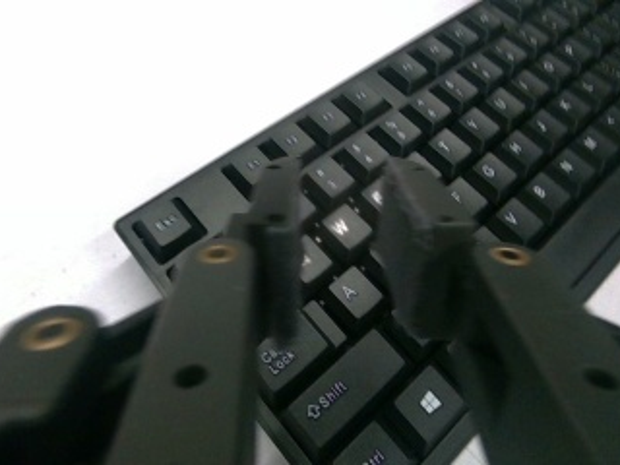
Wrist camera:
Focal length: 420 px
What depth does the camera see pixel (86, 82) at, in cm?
Approximately 20.0 cm
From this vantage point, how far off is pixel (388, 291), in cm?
Approximately 13.8 cm
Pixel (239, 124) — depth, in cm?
Approximately 19.3 cm
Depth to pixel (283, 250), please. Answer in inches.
Approximately 3.3 in
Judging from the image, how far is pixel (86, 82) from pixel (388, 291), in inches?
Approximately 6.8 in
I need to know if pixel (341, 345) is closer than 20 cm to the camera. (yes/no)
Yes
